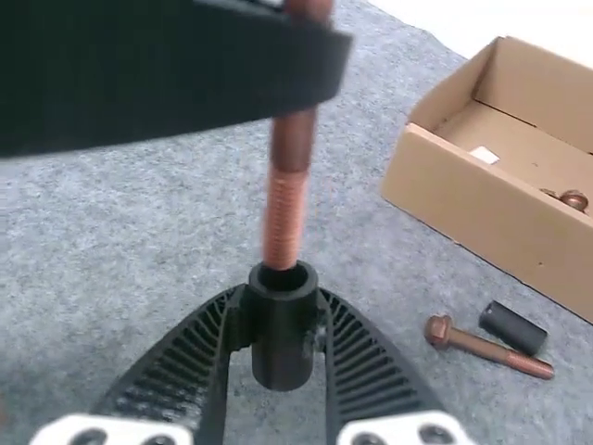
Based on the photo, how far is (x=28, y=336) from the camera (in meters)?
0.224

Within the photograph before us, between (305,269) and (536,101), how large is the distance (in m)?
0.364

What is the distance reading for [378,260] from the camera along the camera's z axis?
0.933 ft

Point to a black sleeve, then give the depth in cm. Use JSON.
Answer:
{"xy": [283, 320], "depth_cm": 11.4}

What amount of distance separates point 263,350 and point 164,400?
4.3 centimetres

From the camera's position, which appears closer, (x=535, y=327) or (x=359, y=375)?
(x=359, y=375)

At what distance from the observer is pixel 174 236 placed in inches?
10.89

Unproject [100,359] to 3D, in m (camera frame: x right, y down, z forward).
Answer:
(-0.109, 0.072, 0.223)

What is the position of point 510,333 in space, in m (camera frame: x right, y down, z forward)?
(0.121, 0.065, 0.248)

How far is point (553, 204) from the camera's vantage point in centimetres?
24.3

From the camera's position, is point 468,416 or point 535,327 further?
point 535,327

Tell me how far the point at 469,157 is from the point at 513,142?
0.152 metres

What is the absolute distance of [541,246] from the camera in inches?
10.31

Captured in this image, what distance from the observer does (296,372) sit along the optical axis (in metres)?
0.126

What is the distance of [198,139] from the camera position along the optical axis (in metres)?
0.336

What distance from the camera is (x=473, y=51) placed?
0.469 m

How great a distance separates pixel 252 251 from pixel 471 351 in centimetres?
14.7

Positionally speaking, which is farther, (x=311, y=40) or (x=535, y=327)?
(x=535, y=327)
